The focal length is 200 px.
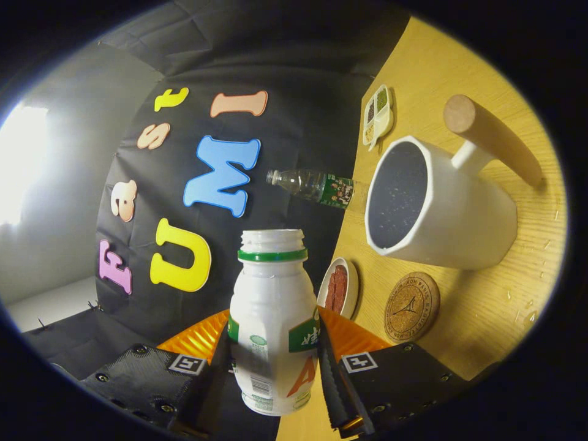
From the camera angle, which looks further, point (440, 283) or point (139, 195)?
point (139, 195)

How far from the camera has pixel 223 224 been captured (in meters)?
0.751

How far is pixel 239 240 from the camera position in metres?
0.744

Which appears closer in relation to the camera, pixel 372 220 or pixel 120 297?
pixel 372 220

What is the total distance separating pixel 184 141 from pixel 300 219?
69.4 centimetres

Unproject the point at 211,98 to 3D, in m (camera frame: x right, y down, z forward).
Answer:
(-0.407, -0.733, 0.785)

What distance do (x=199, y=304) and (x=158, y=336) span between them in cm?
41.1

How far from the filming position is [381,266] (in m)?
0.262

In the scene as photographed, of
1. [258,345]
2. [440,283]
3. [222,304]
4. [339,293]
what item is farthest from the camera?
[222,304]

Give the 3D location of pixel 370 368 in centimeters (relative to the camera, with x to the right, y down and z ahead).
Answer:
(3.3, 6.7, 5.4)

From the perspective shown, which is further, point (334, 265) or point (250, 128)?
point (250, 128)

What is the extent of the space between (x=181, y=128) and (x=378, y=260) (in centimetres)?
103.6

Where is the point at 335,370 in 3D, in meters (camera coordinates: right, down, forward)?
(0.020, 0.074, 0.061)

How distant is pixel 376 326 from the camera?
0.662 ft

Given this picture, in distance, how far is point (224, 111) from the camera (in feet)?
2.565

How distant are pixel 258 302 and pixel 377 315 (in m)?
0.197

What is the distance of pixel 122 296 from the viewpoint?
2.368ft

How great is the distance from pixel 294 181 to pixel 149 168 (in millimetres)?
860

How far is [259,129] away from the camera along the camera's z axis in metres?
0.776

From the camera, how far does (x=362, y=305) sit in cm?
27.1

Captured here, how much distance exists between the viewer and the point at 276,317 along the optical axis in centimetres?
9.1

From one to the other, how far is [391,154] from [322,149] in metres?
0.694

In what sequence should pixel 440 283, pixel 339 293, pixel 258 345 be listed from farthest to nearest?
pixel 339 293 → pixel 440 283 → pixel 258 345
